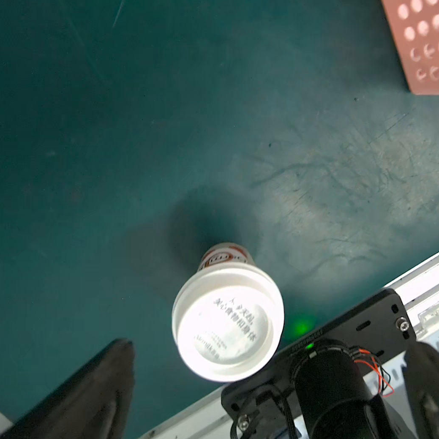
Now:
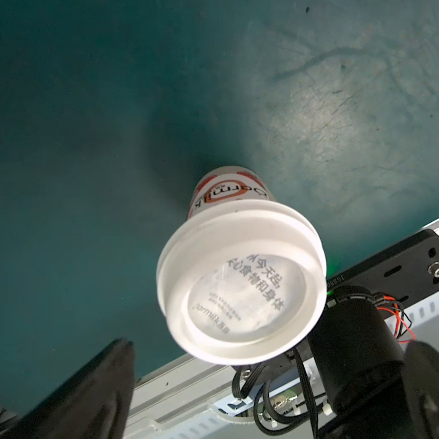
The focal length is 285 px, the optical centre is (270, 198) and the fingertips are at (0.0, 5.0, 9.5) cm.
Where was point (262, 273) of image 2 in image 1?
[240, 313]
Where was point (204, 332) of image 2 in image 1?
[203, 356]
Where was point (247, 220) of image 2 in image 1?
[226, 274]
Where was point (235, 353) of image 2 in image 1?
[224, 372]
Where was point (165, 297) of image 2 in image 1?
[174, 326]
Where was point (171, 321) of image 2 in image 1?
[180, 348]
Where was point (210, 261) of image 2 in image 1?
[203, 302]
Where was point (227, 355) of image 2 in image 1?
[219, 373]
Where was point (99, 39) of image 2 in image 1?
[145, 171]
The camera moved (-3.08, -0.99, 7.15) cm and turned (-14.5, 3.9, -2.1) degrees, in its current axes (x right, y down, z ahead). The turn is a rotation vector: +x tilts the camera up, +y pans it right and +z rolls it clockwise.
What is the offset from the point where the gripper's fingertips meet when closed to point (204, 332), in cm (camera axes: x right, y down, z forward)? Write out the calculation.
Same point in image 1: (203, 356)
Lens distortion: small, but non-square pixels can throw off triangulation
Estimated depth ≈ 10.9 cm
Right of the camera ≈ -2.5 cm
Down from the camera ≈ 4.8 cm
Offset = (right, down, depth) - fingertips = (-2.5, 4.8, 10.9) - (0.0, 5.0, 9.5) = (-2.5, -0.2, 1.4) cm
If I closed now, would that point be between the fingertips? maybe
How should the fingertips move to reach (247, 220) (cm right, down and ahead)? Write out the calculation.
Same point in image 1: (226, 274)
Lens distortion: small
With the camera's turn undone = (226, 274) rotated by (14.5, -3.9, 2.1) degrees = (206, 199)
Shift in x = 206 - 247 = -41 px
Pixels from centre = 206 - 270 = -64 px
Depth = (focal length * move right - pixels from centre * move ahead) / shift = (285 * (-3.08) - (-64) * 7.15) / (-41) = (-877.8 - (-457.6)) / (-41) = -420.2 / (-41) = 10.2 cm
Right of the camera = (x - centre x) * depth / focal length = (247 - 270) * 10.2 / 285 = -0.8 cm
Down from the camera = (y - centre y) * depth / focal length = (220 - 198) * 10.2 / 285 = 0.8 cm
Offset = (right, down, depth) - fingertips = (-0.8, 0.8, 10.2) - (0.0, 5.0, 9.5) = (-0.8, -4.2, 0.7) cm
If I closed now, would that point be between the fingertips? no
